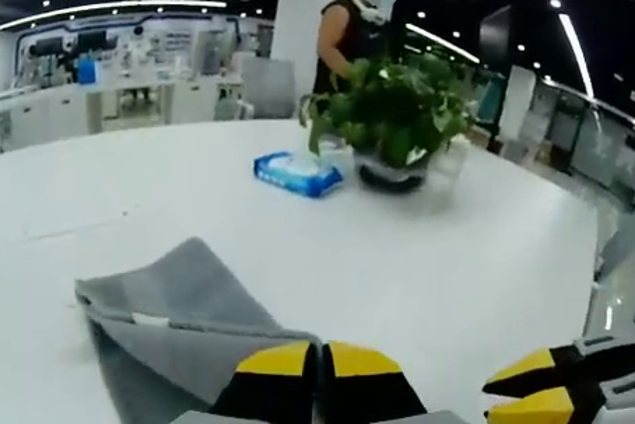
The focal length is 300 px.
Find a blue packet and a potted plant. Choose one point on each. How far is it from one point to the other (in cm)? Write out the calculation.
Blue packet: at (298, 172), depth ~ 58.9 cm
Potted plant: at (392, 116), depth ~ 55.2 cm
Difference across the image ~ 21.6 cm
Depth difference = 58.9 - 55.2 = 3.7 cm
Total distance = sqrt(difference across the image**2 + depth difference**2) = sqrt(21.6**2 + 3.7**2) = 21.9 cm
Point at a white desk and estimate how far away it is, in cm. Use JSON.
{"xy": [441, 256], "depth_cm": 45.9}
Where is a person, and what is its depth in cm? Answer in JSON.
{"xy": [354, 32], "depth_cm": 138.4}
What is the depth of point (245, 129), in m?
0.98
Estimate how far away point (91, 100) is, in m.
1.98
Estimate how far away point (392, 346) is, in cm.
29.0
